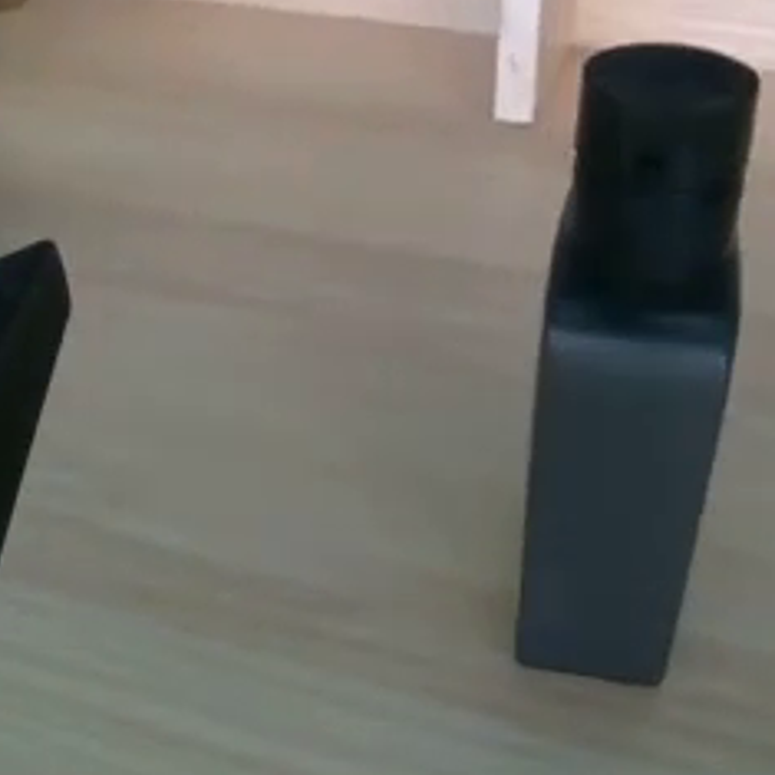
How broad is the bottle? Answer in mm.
about 34 mm
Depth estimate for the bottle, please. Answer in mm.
about 207 mm
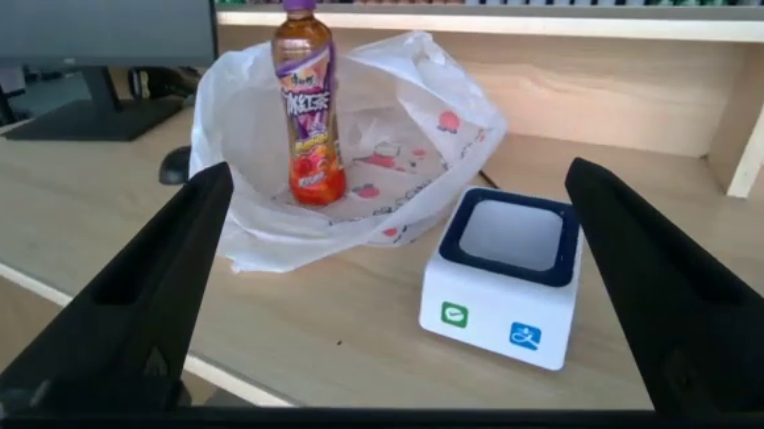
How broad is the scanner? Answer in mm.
about 96 mm
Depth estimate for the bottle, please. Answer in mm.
about 447 mm
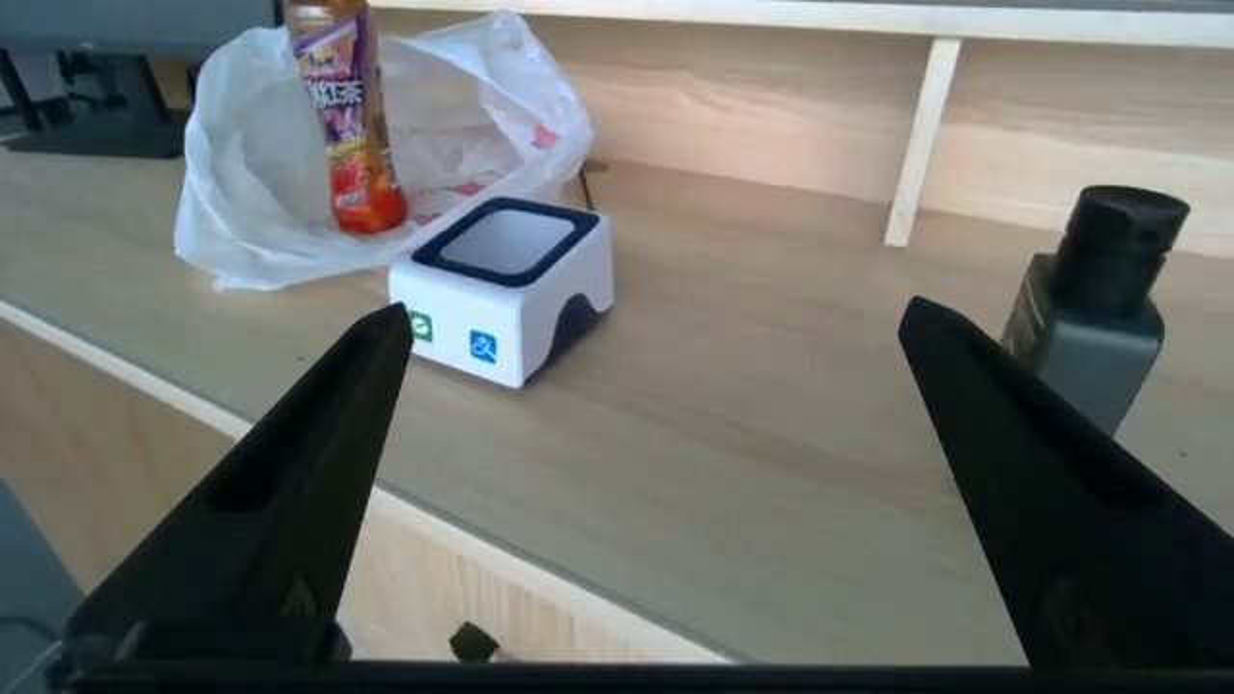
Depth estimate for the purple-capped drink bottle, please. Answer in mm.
about 514 mm
